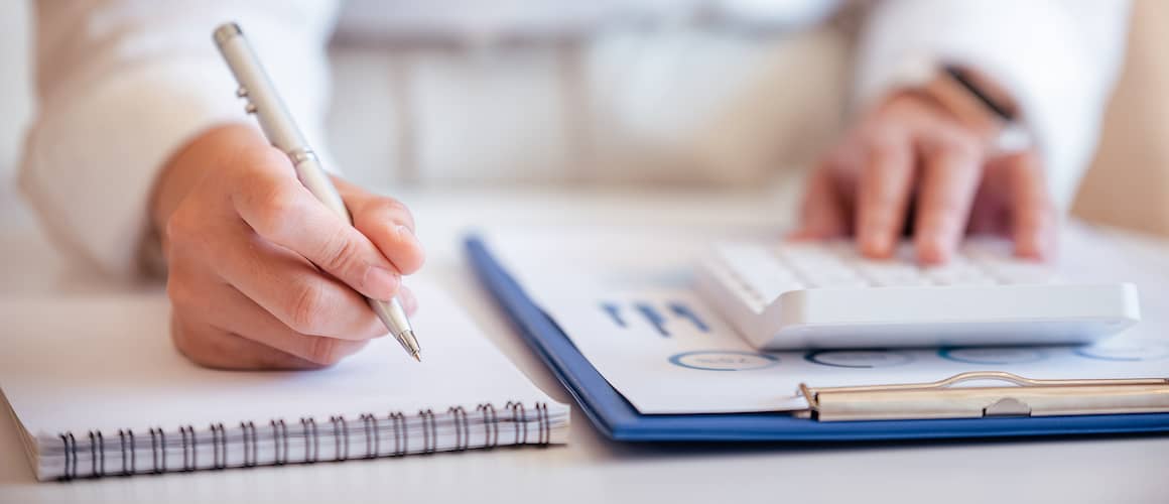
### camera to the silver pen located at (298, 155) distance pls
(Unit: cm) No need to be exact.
53 cm.

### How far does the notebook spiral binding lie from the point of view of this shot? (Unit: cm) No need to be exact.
48 cm.

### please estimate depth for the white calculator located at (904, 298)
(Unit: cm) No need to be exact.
54 cm.

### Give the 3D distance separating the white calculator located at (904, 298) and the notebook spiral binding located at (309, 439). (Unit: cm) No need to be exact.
20 cm.

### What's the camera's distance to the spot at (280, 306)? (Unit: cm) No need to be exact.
51 cm.

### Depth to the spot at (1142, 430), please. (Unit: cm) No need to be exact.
50 cm.

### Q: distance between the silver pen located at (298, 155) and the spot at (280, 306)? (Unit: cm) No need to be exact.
5 cm.

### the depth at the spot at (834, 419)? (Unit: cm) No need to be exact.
49 cm.

